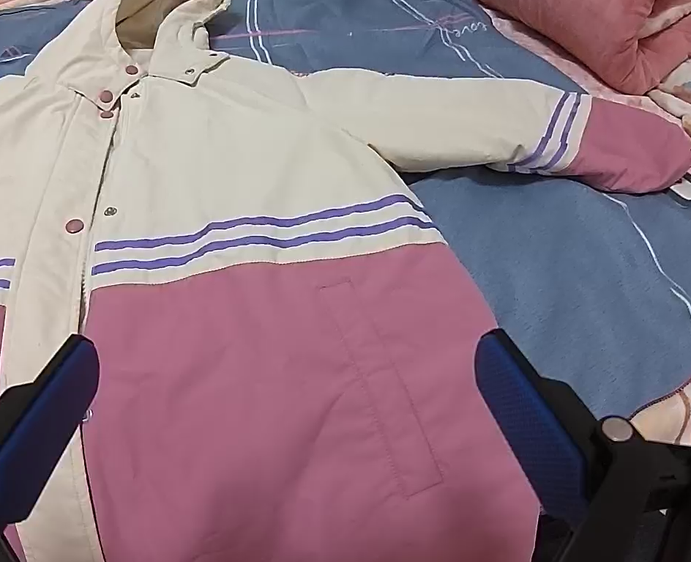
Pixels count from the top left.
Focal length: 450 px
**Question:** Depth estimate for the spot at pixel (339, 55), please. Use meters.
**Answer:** about 0.564 m

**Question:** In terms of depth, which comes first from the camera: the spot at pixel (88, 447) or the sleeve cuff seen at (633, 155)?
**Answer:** the spot at pixel (88, 447)

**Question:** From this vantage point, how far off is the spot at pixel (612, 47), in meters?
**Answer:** about 0.565 m

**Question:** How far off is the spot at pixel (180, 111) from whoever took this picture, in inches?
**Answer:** about 15.7 in

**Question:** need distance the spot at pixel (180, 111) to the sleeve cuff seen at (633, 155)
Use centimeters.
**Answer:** about 49.6 cm

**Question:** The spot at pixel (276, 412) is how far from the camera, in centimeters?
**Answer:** about 23.6 cm

